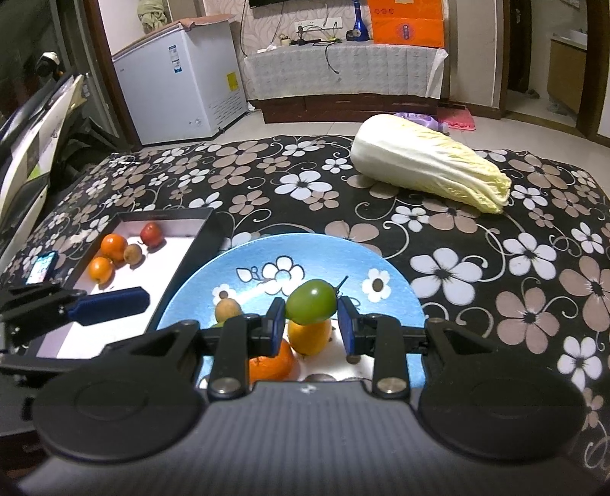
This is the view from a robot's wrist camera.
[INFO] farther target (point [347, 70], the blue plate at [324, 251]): point [347, 70]
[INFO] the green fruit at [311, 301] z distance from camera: 140mm
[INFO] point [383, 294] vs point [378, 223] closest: point [383, 294]
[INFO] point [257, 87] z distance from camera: 1679mm
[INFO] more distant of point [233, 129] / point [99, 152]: point [233, 129]
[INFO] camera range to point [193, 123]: 1747mm
